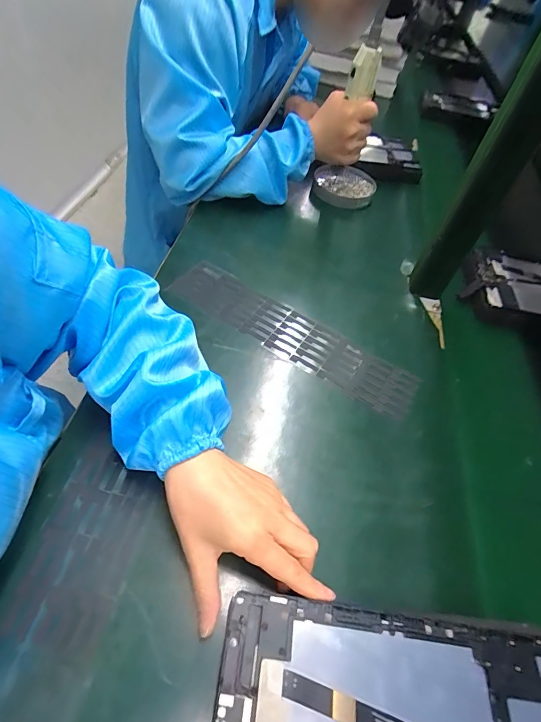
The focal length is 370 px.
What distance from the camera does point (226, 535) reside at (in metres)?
0.265

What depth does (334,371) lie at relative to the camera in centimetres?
43.2

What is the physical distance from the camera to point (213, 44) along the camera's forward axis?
0.534 metres

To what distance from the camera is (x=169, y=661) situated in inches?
10.46

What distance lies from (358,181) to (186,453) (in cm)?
62.3

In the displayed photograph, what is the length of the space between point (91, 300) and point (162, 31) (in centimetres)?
45.7

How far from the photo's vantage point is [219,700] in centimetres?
23.3

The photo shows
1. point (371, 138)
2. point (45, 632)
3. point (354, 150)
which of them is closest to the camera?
point (45, 632)

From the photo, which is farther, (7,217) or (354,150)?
(354,150)

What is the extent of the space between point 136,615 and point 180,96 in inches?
24.47

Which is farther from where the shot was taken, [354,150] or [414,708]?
[354,150]

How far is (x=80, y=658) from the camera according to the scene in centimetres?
25.8

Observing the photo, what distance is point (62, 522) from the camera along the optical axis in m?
0.308

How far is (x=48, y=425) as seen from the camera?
12.66 inches

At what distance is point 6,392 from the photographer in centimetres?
27.1

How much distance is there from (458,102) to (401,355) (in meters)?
0.990

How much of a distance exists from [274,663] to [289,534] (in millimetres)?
80

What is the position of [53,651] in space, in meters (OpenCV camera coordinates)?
(-0.150, 0.201, 0.256)

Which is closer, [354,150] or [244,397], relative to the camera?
[244,397]

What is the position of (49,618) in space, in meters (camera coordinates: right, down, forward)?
(-0.159, 0.185, 0.266)

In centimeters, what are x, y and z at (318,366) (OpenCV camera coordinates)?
(5.7, 0.7, 43.3)

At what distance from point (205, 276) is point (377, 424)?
0.991 feet

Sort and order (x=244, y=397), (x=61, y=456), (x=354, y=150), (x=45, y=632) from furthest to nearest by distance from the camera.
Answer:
(x=354, y=150)
(x=244, y=397)
(x=61, y=456)
(x=45, y=632)
